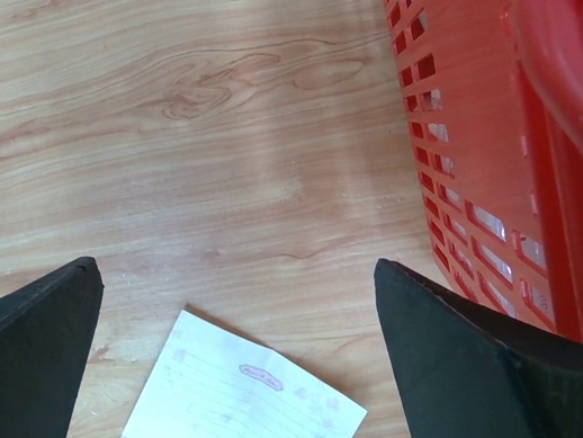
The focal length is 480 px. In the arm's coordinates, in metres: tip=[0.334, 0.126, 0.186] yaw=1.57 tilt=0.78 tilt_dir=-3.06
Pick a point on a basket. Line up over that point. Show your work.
Basket: at (544, 5)
Going straight down, the gripper lands at: (259, 214)
Gap right in the picture ≈ 0.063 m
Gap up in the picture ≈ 0.058 m
Picture right, in the arm's axes = (cos(yaw), sin(yaw)) = (cos(1.57), sin(1.57)) = (0.001, 1.000)
Picture up, in the arm's axes = (-sin(yaw), cos(yaw)) = (-1.000, 0.001)
Move = gap right · picture right + gap up · picture up = 0.063 · (0.001, 1.000) + 0.058 · (-1.000, 0.001) = (-0.058, 0.063) m
Goal = tip + move = (0.334, 0.126) + (-0.058, 0.063) = (0.276, 0.189) m
Distance to move = √((-0.058)² + 0.063²) = 0.086 m
Lined up to begin with (within 0.02 m)? 0.086 ≥ 0.02, so no
